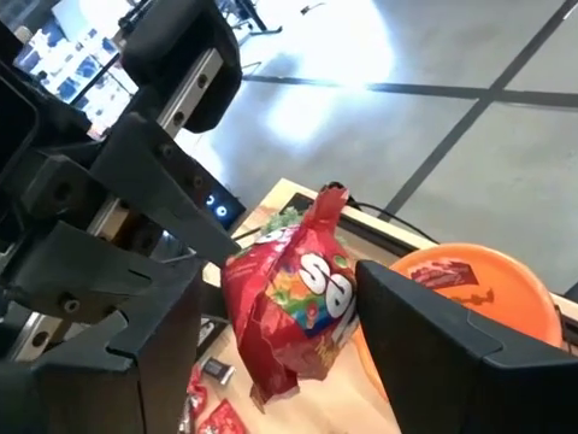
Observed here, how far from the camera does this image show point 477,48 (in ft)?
7.16

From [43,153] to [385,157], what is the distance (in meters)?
2.06

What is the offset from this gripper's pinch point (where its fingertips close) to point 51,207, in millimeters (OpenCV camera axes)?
(-81, -21, 16)

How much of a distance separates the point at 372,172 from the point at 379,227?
4.808 feet

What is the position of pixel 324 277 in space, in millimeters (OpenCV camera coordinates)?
(9, 16, 104)

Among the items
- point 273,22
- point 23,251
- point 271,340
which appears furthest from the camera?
point 273,22

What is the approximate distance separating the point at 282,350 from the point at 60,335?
97mm

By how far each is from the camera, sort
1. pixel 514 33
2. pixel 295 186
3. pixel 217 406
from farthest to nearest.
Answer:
pixel 514 33
pixel 295 186
pixel 217 406

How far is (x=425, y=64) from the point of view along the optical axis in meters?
2.38

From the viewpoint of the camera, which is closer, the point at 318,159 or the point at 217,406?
the point at 217,406

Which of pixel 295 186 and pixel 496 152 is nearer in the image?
pixel 295 186

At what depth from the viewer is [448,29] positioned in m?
2.46

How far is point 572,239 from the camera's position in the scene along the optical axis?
4.323ft

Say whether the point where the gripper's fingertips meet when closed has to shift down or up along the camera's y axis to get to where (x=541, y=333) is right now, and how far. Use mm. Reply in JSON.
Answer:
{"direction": "down", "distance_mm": 74}

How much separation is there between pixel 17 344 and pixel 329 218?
120mm

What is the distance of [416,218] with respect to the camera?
1.72 meters

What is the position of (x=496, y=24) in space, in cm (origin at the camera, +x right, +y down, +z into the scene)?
(112.2, -104.5, 221.7)

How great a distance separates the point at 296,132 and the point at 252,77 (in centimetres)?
155.0

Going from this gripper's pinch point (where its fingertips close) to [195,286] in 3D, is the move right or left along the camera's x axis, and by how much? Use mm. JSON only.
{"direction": "left", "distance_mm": 22}

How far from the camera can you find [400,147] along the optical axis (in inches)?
80.95

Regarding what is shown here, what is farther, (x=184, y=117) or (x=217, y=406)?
(x=217, y=406)

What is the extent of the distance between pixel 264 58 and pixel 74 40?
6.321ft

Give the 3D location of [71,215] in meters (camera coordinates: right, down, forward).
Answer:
(-0.077, -0.001, 0.132)

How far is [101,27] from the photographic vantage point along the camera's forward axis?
375.4cm

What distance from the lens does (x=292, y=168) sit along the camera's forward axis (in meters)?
2.54

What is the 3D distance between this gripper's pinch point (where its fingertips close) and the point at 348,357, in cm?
47.8

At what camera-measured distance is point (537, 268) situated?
132.3 cm
